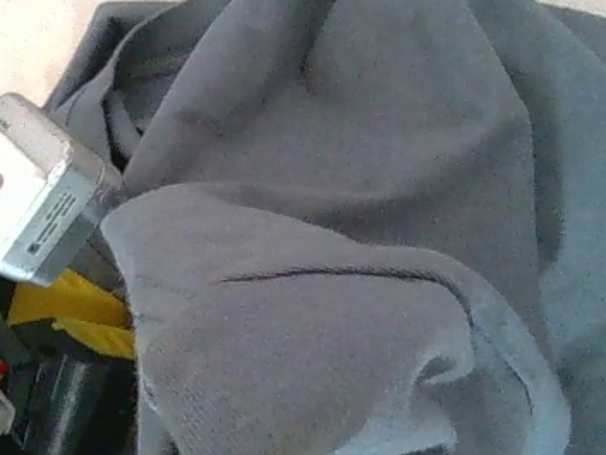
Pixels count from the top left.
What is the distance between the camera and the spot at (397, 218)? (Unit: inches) 9.2in
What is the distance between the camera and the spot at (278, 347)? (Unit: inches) 3.9in
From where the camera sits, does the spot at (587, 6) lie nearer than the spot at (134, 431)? no
